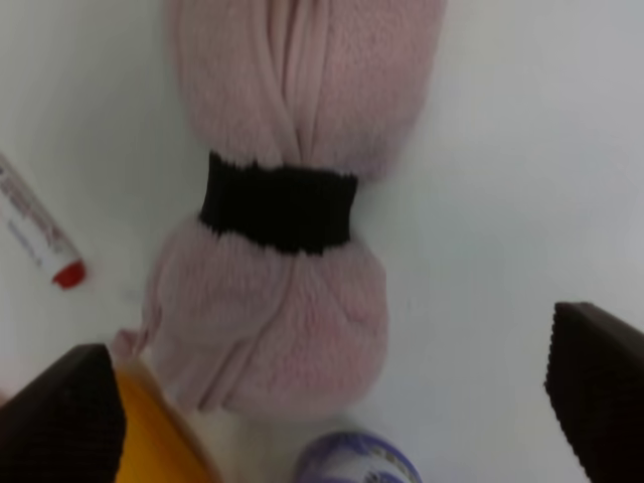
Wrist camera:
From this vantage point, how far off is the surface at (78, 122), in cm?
About 29.7 cm from the camera.
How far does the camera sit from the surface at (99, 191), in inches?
I'd say 11.7 in.
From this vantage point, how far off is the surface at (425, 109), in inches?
Close to 9.9 in.
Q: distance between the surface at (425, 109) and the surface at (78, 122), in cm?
Straight line: 16.7 cm.
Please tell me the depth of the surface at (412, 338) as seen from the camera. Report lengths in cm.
That's 26.5 cm.
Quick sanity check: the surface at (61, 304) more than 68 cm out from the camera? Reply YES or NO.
NO
